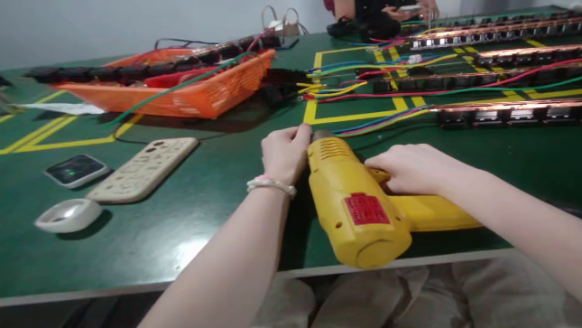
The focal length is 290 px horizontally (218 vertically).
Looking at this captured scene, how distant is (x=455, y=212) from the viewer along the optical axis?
24.3cm

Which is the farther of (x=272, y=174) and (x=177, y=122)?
(x=177, y=122)

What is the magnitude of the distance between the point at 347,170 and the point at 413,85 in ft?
1.198

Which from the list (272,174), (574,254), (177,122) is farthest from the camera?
(177,122)

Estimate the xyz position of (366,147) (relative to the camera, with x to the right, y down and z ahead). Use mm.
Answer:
(111, -33, 426)

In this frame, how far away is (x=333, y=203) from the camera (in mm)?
266

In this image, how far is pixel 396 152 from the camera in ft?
0.952

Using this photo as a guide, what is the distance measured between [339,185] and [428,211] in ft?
0.297

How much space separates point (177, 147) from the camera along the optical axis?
546 mm

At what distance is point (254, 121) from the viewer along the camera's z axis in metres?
0.594

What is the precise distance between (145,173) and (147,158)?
0.163 ft

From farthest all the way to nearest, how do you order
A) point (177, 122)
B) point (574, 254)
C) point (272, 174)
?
point (177, 122) → point (272, 174) → point (574, 254)

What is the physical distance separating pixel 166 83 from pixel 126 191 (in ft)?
1.086

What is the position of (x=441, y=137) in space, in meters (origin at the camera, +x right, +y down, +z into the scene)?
(0.225, -0.053, 0.400)

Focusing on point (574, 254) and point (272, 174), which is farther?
point (272, 174)

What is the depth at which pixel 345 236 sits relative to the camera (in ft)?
0.753

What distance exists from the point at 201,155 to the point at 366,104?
317mm

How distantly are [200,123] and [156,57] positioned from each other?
1.323ft

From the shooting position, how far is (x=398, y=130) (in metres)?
0.444

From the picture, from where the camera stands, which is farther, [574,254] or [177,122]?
[177,122]

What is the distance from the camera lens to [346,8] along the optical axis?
1.155 meters

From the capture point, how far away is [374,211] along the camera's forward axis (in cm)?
23.0

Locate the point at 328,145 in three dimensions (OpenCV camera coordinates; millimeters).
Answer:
(45, -29, 349)
